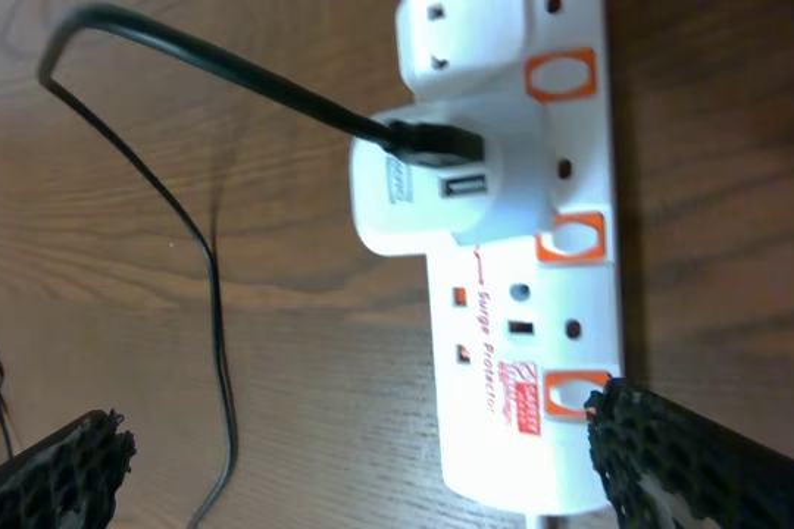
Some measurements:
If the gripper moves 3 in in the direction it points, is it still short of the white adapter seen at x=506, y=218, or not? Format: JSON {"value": false}
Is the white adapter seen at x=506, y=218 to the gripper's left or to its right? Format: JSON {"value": "right"}
